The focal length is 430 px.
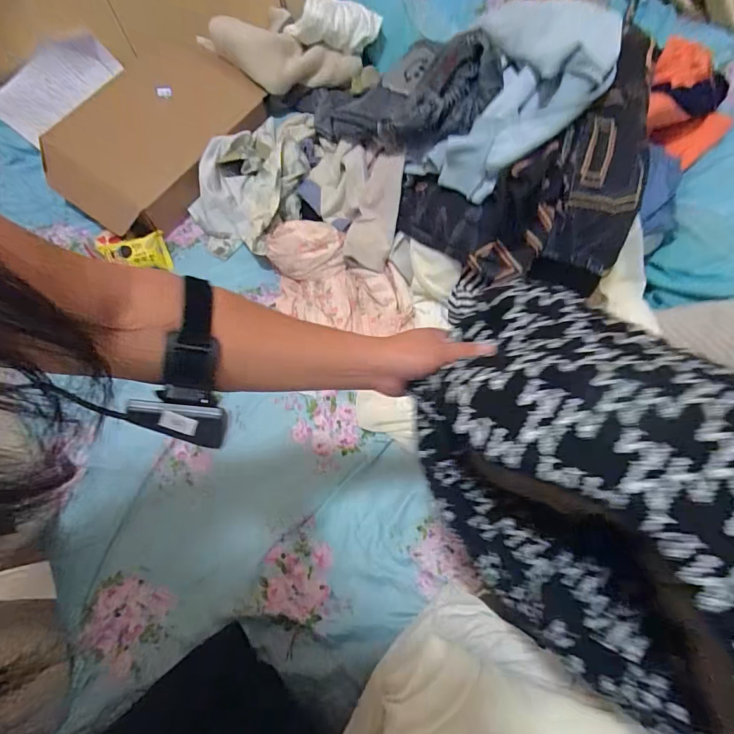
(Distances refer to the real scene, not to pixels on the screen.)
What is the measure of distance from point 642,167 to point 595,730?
60.2 cm

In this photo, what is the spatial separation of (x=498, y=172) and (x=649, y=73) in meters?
0.25

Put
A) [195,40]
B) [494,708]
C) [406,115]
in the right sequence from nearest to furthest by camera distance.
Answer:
[494,708] < [406,115] < [195,40]

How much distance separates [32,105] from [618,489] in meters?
1.35

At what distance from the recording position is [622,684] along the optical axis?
273mm

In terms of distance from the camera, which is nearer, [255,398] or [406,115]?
[406,115]

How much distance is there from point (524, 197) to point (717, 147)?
0.38 meters

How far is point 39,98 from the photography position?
0.99 m

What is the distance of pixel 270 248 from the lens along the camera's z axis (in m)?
0.75

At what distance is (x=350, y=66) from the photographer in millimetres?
921

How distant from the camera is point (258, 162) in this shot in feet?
2.68

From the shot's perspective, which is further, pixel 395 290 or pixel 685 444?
pixel 395 290

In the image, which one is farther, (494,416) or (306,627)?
(306,627)

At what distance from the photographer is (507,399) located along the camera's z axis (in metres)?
0.28

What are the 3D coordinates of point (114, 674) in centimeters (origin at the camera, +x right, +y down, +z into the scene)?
(-30.2, 36.8, 51.5)

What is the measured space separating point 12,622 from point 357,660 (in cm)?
42.8

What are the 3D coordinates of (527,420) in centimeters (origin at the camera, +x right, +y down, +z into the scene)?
(10.2, 3.4, 27.3)

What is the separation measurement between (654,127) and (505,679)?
75.9cm

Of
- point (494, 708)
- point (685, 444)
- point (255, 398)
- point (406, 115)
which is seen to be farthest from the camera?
point (255, 398)

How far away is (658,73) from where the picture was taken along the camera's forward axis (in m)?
0.69

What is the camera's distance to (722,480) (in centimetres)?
23.2

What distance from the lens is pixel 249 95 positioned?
94.7 centimetres

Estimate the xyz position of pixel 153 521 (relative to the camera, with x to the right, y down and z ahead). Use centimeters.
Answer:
(-31.3, 22.7, 63.2)
